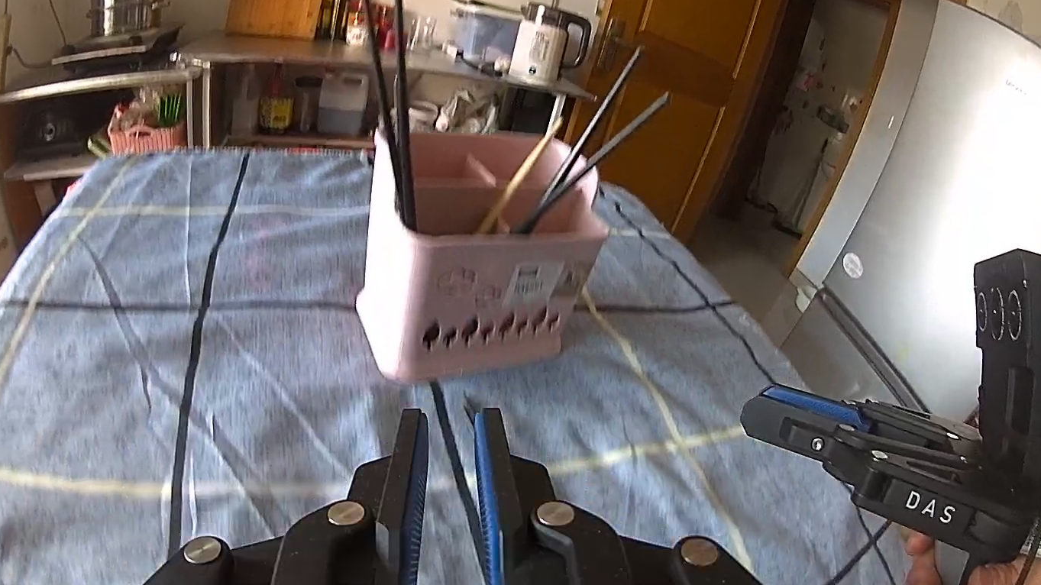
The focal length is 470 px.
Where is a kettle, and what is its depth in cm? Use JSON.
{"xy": [544, 33], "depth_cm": 114.4}
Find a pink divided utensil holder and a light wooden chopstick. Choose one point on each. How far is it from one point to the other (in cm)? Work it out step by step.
Pink divided utensil holder: at (450, 302), depth ≈ 28.8 cm
Light wooden chopstick: at (531, 160), depth ≈ 29.8 cm
Offset in the image plane ≈ 10.7 cm
Depth offset = 29.8 − 28.8 = 1.0 cm
Total distance = √(offset in the image plane² + depth offset²) = √(10.7² + 1.0²) = 10.7 cm
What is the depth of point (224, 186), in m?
0.467
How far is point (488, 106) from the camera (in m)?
1.577
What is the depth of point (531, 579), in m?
0.068
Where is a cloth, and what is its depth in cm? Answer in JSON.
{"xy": [170, 374], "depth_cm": 26.5}
